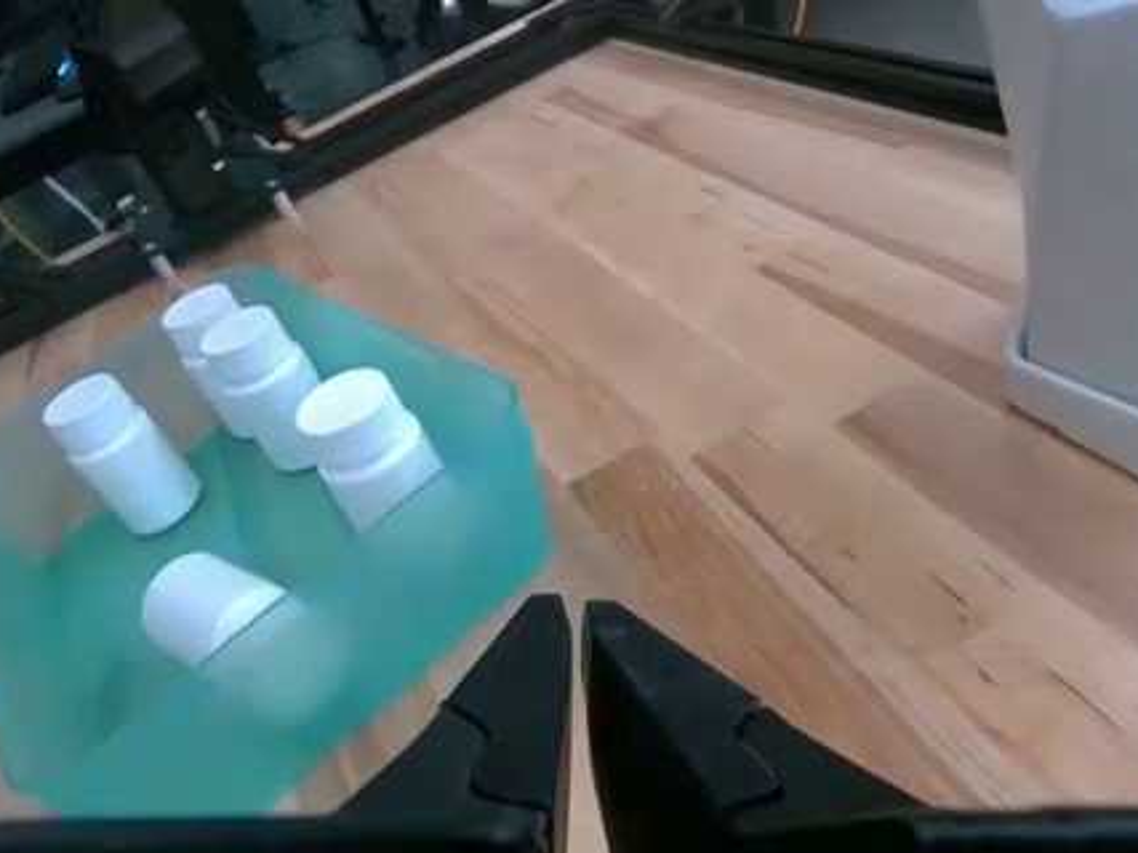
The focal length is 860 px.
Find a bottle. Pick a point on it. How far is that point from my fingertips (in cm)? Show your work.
Where the fingertips would meet: at (587, 629), depth ≈ 10.9 cm
Bottle: at (110, 441), depth ≈ 38.1 cm
Ahead = object depth - fingertip depth = 38.1 - 10.9 = 27.2 cm
Right of the fingertips ≈ -18.6 cm
Down from the fingertips ≈ -3.7 cm
Distance = sqrt(ahead^2 + right^2 + down^2) = sqrt(27.2^2 + (-18.6)^2 + (-3.7)^2) = 33.2 cm
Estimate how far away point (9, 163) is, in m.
1.07
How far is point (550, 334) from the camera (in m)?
0.42
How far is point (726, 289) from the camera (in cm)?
39.6
